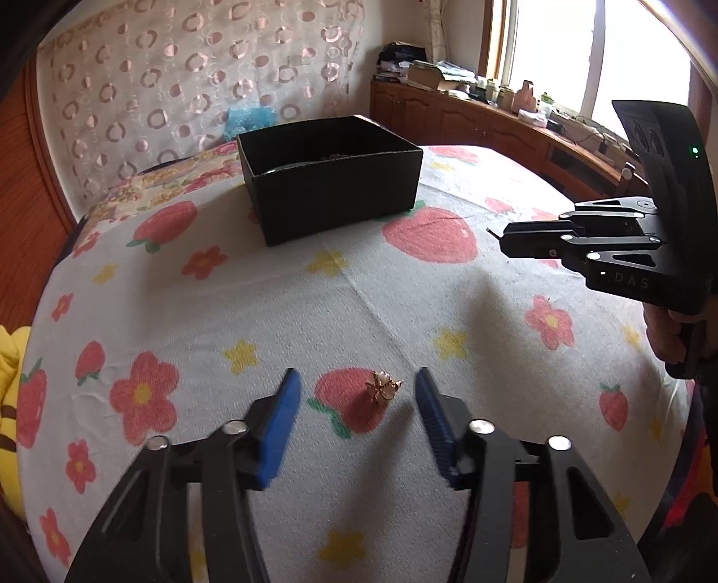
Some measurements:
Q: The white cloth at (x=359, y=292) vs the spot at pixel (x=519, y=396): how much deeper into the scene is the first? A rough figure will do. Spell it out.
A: four centimetres
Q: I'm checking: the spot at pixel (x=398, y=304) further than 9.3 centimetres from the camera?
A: yes
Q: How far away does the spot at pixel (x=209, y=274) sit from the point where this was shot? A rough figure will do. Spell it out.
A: seventeen centimetres
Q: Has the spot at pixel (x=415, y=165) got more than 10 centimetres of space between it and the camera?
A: yes
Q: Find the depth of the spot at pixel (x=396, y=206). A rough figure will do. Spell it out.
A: twenty-two centimetres
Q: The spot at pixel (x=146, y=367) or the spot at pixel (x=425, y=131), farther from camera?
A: the spot at pixel (x=425, y=131)
